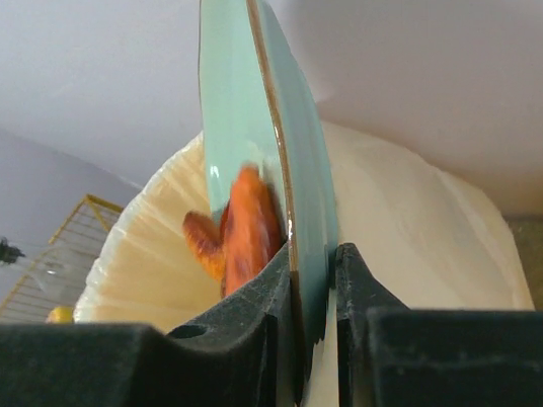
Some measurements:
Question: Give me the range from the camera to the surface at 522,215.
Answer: ~0.378 m

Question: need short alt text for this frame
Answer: Gripper tipping food scraps into a lined bin

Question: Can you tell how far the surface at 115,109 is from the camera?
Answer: ~0.458 m

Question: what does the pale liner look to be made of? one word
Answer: plastic

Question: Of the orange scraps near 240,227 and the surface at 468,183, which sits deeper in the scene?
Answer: the surface at 468,183

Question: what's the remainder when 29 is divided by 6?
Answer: The remainder is 5, since 6 times 4 is 24.

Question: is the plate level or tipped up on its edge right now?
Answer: tipped up on its edge

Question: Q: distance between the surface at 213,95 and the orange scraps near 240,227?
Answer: ~0.097 m

